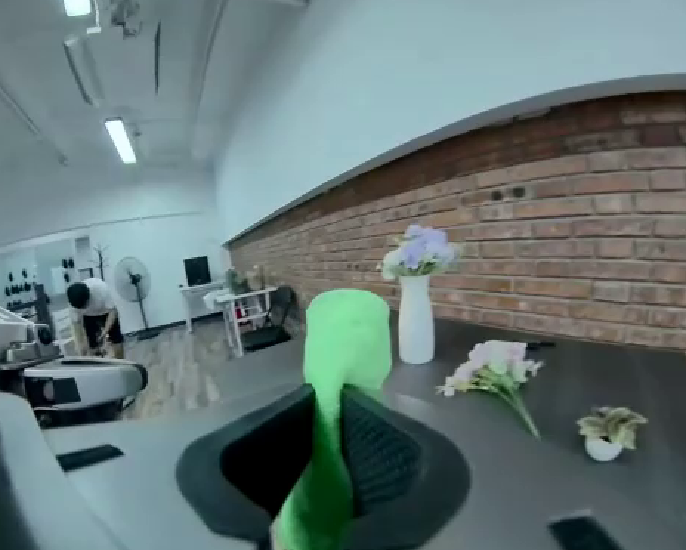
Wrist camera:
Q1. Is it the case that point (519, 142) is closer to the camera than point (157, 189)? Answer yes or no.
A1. Yes

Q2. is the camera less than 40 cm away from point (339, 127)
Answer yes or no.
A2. No

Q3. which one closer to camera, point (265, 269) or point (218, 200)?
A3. point (265, 269)

